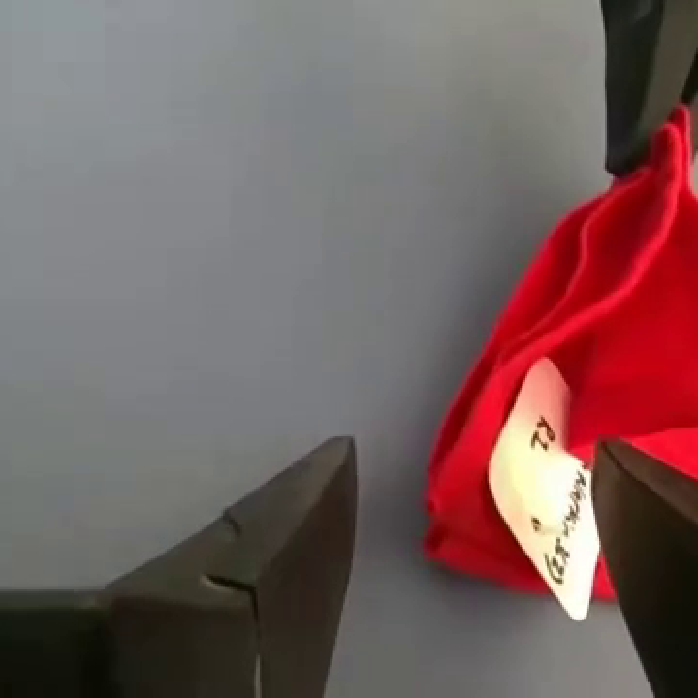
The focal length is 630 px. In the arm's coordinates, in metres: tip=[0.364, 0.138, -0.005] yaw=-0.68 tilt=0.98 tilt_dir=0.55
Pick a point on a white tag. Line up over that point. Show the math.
White tag: pixel (551, 495)
Spot straight below the gripper: (477, 457)
Error right in the picture: about 0.016 m
Error up in the picture: about -0.004 m
Picture right, in the arm's axes = (cos(yaw), sin(yaw)) = (cos(-0.68), sin(-0.68)) = (0.778, -0.629)
Picture up, in the arm's axes = (-sin(yaw), cos(yaw)) = (0.629, 0.778)
Move = error right * picture right + error up * picture up = 0.016 * (0.778, -0.629) + (-0.004) * (0.629, 0.778) = (0.010, -0.013) m
Target = tip + move = (0.364, 0.138) + (0.010, -0.013) = (0.374, 0.125) m
Length of the move = sqrt(0.010^2 + (-0.013)^2) = 0.016 m
Already lined up (within 0.02 m)? 0.016 < 0.02, so yes
